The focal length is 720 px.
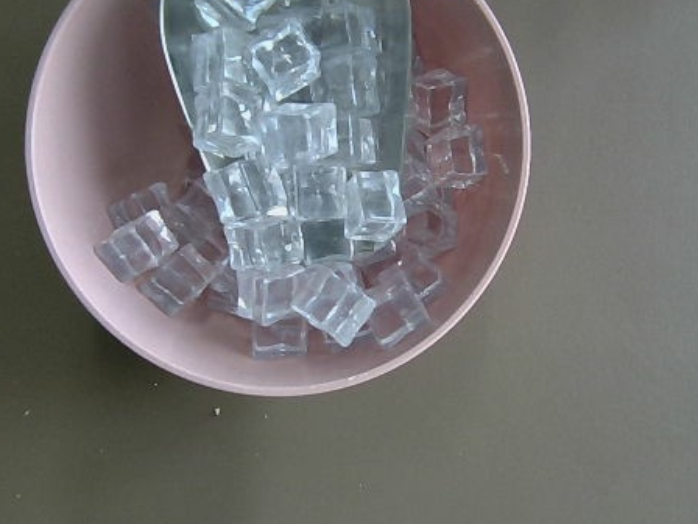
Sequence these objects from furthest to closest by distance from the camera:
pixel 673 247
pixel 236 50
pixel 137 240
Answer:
pixel 673 247 → pixel 137 240 → pixel 236 50

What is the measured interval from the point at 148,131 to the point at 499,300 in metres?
0.195

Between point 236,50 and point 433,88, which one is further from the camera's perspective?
point 433,88

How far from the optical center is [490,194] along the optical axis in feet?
1.040

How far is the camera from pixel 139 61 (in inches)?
13.15

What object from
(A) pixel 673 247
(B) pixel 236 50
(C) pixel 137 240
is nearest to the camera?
(B) pixel 236 50

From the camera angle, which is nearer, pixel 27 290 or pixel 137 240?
pixel 137 240

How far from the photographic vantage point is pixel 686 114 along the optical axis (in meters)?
0.378

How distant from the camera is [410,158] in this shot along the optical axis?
1.054 ft

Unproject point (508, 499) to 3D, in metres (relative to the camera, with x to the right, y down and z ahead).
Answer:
(0.083, 0.124, 0.371)

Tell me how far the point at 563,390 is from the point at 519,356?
1.15 inches

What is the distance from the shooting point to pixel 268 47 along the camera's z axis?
0.290m

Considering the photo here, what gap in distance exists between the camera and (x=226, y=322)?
13.19 inches

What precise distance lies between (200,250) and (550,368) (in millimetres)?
189

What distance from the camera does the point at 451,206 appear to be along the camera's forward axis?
0.341m

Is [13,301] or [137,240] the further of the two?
[13,301]

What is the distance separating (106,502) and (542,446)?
229 mm

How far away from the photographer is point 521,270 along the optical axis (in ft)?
1.235

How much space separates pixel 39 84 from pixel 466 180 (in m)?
0.183

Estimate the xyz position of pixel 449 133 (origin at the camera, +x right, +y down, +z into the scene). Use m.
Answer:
(0.046, -0.059, 0.332)

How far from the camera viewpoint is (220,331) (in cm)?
33.2

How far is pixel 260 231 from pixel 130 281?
6.7cm

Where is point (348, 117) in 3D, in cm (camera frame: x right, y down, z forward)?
(0.0, -5.8, 29.3)
